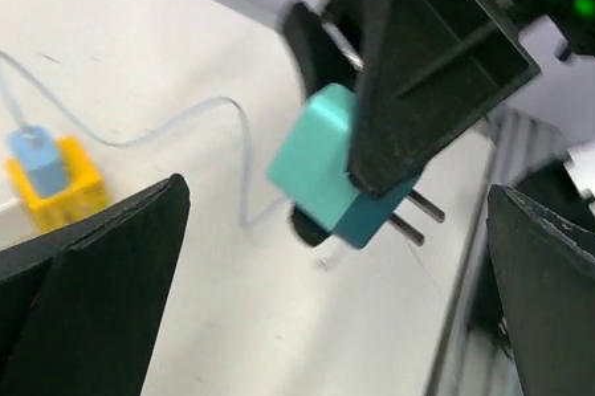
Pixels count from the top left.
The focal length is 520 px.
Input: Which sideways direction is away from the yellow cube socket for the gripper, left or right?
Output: Right.
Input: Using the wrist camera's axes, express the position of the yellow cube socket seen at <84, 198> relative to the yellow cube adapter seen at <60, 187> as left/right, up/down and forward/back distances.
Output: Right by 0.8 cm / down by 1.1 cm / forward by 2.2 cm.
